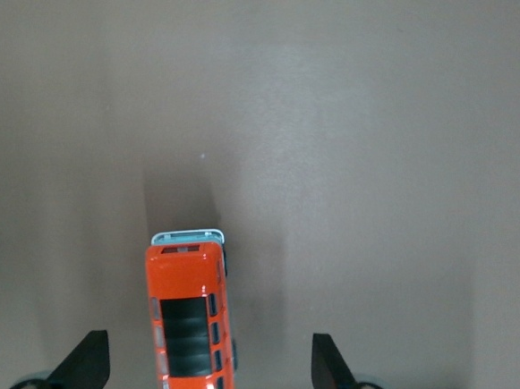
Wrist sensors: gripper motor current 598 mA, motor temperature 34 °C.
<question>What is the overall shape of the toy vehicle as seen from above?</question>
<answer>It is a long rectangle with rounded corners.</answer>
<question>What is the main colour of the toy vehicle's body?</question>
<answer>Orange-red</answer>
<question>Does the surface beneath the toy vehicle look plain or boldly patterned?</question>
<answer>It looks plain, with only soft shadows and faint reflections.</answer>
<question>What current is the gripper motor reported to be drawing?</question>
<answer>The gripper motor is drawing 598 mA.</answer>
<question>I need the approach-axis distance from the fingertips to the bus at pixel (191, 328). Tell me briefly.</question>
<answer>Looks like 3.3 centimetres.</answer>
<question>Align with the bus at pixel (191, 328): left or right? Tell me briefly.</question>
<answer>Left, I think.</answer>
